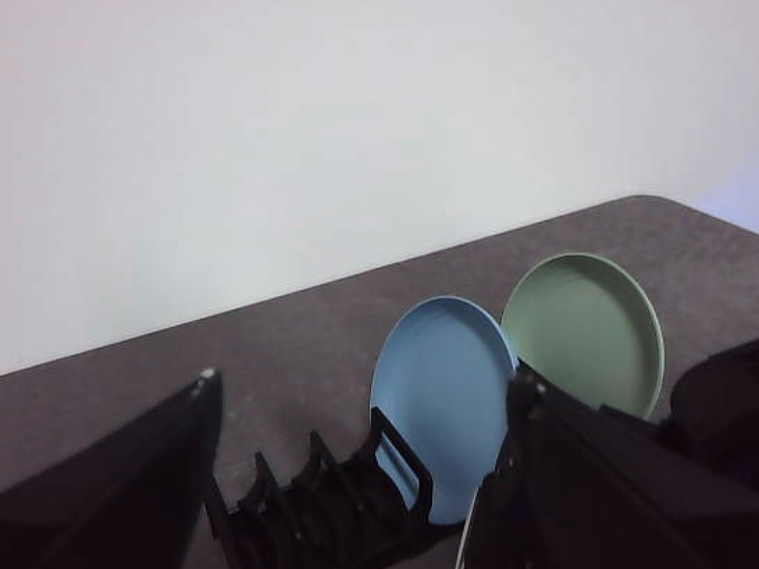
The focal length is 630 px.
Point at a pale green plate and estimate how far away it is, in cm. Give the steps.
Pixel: (585, 331)
Endpoints: (517, 282), (664, 372)
Span in pixels = √((664 - 517)² + (372 - 282)²) = 172 px
Actual span ≈ 18.0 cm
Depth = focal length · actual span / span in pixels = 630 · 18.0 / 172 = 65.9 cm
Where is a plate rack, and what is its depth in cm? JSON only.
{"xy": [316, 527], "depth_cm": 56.4}
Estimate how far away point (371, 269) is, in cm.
101.7
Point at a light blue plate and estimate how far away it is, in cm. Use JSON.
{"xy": [439, 402], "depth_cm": 60.4}
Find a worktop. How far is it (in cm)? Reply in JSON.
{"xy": [288, 347], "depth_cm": 84.2}
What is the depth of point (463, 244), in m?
1.074
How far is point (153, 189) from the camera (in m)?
0.811
